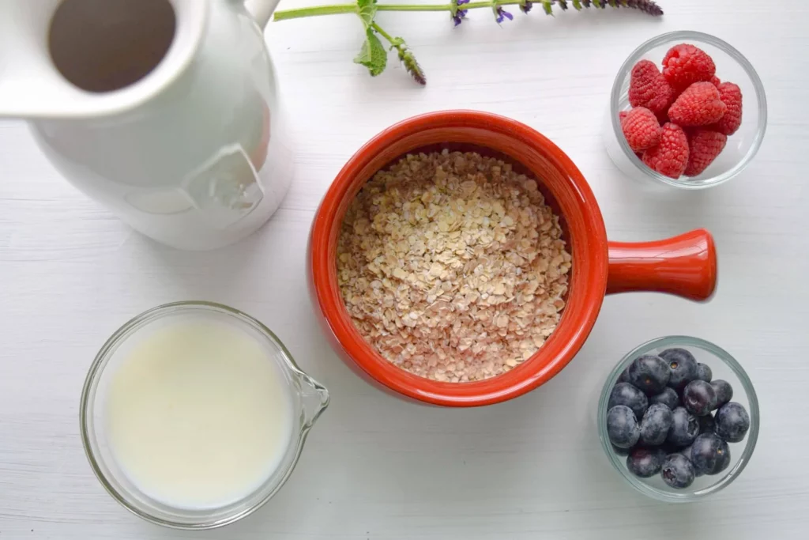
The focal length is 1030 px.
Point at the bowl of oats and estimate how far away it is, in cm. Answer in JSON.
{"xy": [475, 260], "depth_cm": 46.0}
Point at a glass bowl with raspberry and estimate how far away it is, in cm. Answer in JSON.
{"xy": [684, 112], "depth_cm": 47.2}
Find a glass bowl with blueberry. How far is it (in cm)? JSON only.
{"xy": [679, 418], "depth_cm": 47.1}
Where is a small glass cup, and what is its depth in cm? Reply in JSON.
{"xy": [104, 457], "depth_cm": 46.9}
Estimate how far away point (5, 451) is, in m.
0.492
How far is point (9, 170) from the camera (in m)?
0.494
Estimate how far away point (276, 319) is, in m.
0.492
